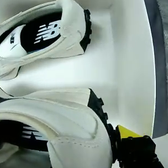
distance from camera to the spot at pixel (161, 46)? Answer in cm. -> 20.1 cm.
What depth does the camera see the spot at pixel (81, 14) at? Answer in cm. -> 12.6 cm.
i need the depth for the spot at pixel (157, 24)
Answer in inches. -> 7.6 in.
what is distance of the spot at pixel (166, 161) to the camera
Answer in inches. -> 45.7 in.
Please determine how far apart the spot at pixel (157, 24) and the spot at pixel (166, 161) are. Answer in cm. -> 194.9 cm.
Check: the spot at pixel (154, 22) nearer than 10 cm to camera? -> No.
